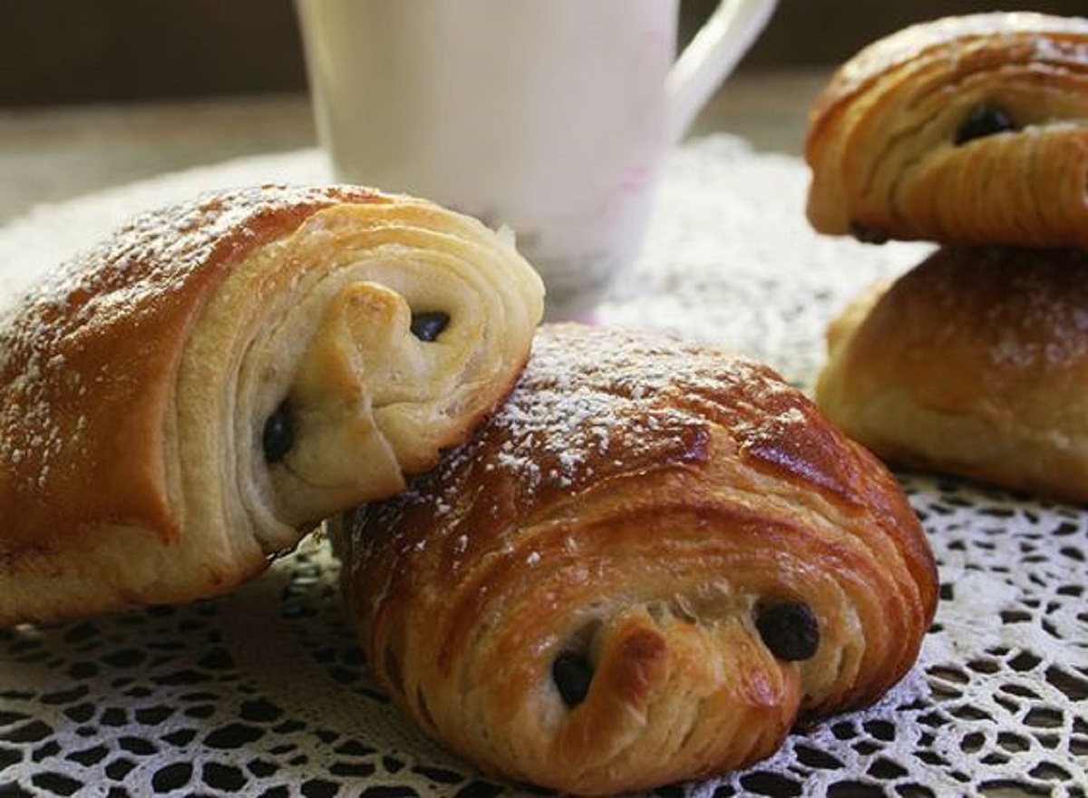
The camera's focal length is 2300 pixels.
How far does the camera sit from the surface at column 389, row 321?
327 millimeters
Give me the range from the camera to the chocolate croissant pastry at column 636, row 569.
313 millimeters
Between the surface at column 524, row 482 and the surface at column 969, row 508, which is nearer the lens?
the surface at column 524, row 482
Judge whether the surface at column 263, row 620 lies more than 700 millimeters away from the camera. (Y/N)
N
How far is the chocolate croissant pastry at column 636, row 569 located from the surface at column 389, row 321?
51 millimeters
